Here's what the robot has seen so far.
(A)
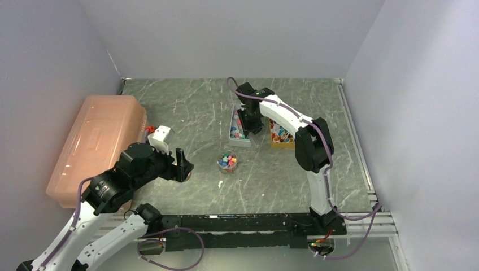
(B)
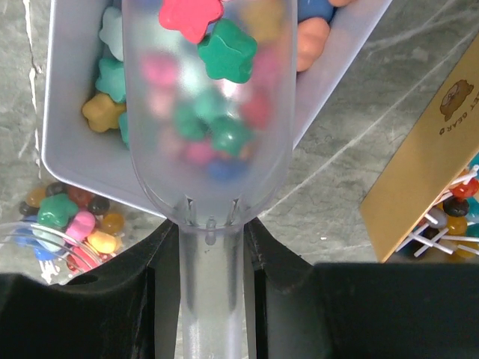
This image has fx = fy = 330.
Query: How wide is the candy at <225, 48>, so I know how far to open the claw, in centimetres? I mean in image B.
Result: Probably around 1.8 cm.
